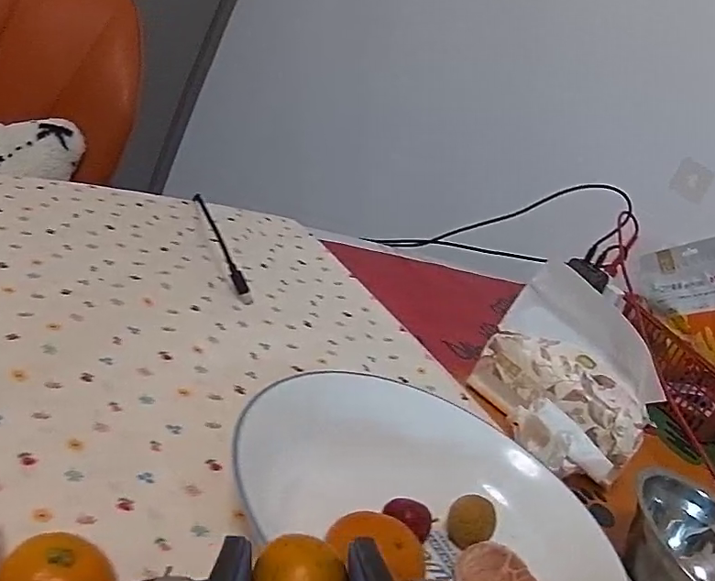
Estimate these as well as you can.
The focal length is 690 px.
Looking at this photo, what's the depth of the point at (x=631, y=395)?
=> approx. 483 mm
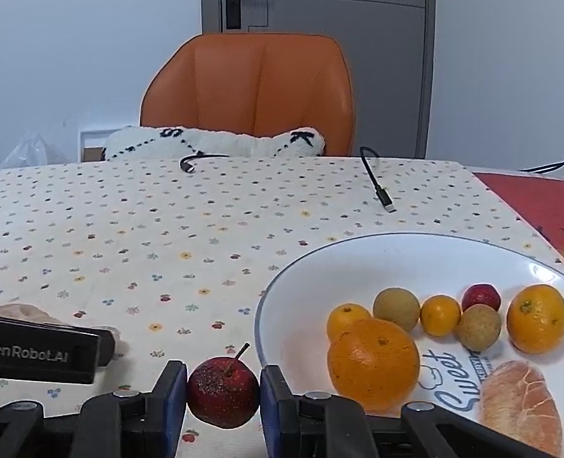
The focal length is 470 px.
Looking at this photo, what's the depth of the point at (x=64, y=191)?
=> approx. 488 mm
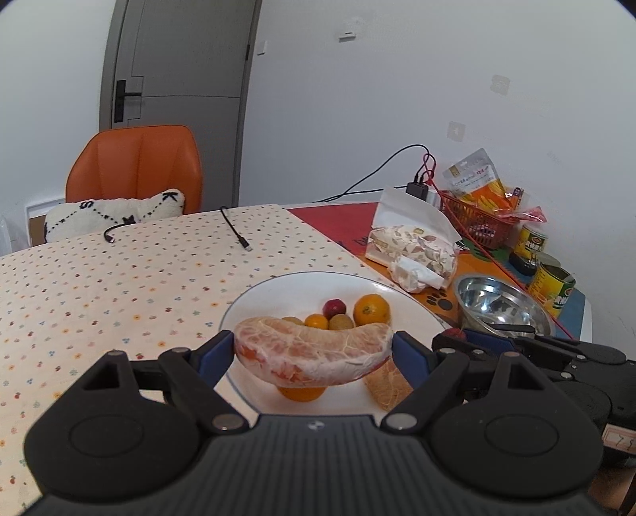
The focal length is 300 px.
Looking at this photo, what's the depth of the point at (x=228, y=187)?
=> approx. 1834 mm
